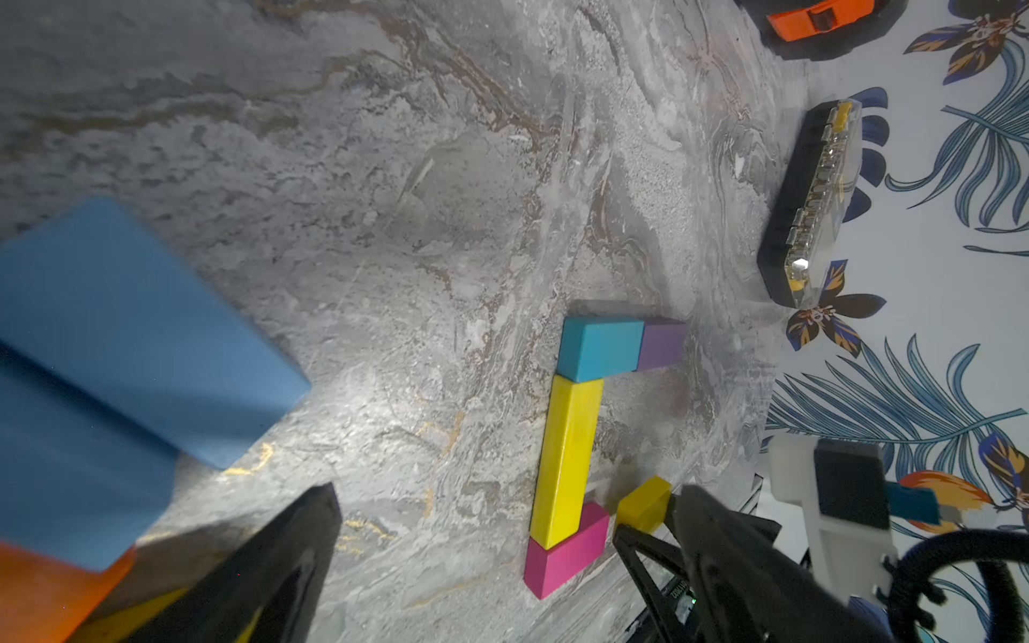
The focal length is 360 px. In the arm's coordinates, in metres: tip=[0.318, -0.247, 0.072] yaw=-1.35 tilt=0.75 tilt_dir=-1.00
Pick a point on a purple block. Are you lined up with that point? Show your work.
Purple block: at (662, 341)
Spot straight below the gripper: (403, 414)
Offset right in the image ≈ 0.173 m
Offset up in the image ≈ -0.007 m, ignoring height (the point only appears above the landing spot because of the viewpoint)
Image right, in the arm's axes = (cos(yaw), sin(yaw)) = (cos(-1.35), sin(-1.35)) = (0.219, -0.976)
Image up, in the arm's axes = (-sin(yaw), cos(yaw)) = (0.976, 0.219)
Move = offset right · image right + offset up · image up = 0.173 · (0.219, -0.976) + (-0.007) · (0.976, 0.219) = (0.031, -0.170) m
Goal = tip + move = (0.318, -0.247) + (0.031, -0.170) = (0.349, -0.417) m
Length of the move = √(0.031² + (-0.170)²) = 0.173 m
Lined up (within 0.02 m)? 0.173 ≥ 0.02, so no
